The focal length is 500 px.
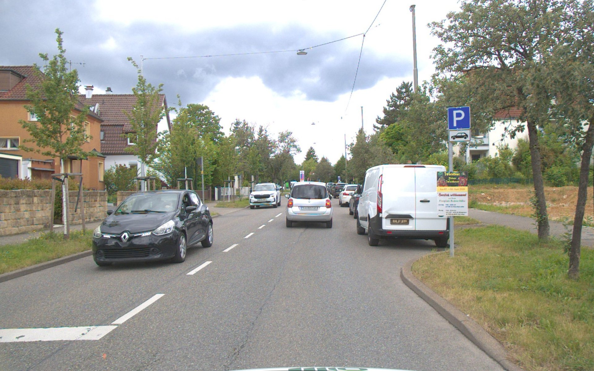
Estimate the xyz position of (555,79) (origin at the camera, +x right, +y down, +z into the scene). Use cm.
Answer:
(320, -124, 631)

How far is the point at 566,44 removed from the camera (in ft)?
23.1

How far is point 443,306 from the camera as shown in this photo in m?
6.15

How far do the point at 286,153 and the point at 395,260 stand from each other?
65.6m

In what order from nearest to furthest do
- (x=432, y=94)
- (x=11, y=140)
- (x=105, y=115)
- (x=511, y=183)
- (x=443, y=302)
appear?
(x=443, y=302), (x=432, y=94), (x=11, y=140), (x=511, y=183), (x=105, y=115)

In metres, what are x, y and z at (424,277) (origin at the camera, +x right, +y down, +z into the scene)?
(1.91, 1.41, 7.78)

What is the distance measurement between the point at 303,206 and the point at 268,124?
38.7 metres

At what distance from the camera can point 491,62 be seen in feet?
38.0

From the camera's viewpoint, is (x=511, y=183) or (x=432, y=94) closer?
(x=432, y=94)

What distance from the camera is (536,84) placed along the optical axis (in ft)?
22.3

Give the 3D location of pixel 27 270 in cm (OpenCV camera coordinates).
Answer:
(-517, 157, 942)

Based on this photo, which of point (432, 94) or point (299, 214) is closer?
point (299, 214)

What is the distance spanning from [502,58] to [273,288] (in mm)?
7901

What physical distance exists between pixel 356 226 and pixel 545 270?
36.8 ft

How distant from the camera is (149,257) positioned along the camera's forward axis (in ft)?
31.1

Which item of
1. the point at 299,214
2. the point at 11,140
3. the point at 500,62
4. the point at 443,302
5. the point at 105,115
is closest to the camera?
the point at 443,302

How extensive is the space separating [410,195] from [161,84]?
12412 mm

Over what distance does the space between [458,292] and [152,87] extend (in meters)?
16.4

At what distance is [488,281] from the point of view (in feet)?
23.5

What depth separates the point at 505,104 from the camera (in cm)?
953

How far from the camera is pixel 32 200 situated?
666 inches

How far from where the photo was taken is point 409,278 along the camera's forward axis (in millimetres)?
7845

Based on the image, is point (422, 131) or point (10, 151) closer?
point (422, 131)
